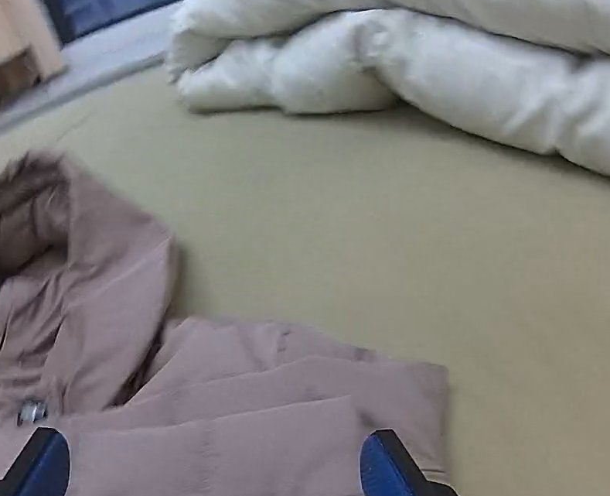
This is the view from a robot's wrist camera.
<question>Give the 3D distance separating point <489, 477> and the cream-white duvet at pixel <497, 39>.</question>
<answer>477 millimeters.</answer>
<question>Say the depth of point <134, 262>.</question>
<answer>413 millimeters.</answer>
<question>camera to point <352, 79> distance pls</question>
<answer>661 millimeters.</answer>
<question>Can you measure point <514, 143> to point <24, 126>?</question>
<answer>1380 millimeters.</answer>
